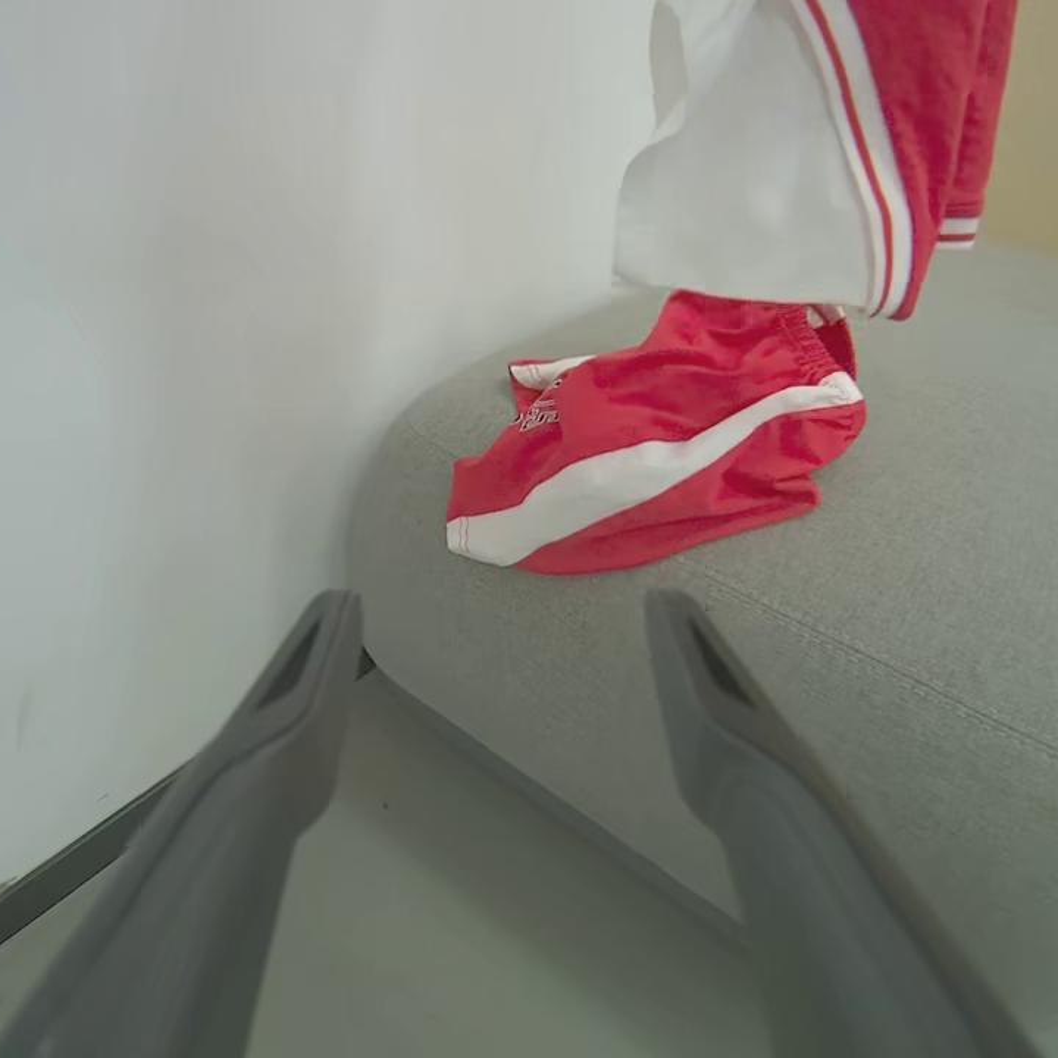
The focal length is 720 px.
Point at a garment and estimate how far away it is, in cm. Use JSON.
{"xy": [664, 445], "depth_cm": 40.5}
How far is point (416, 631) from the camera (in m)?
0.554
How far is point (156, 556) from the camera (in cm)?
49.6
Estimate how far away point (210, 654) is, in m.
0.581
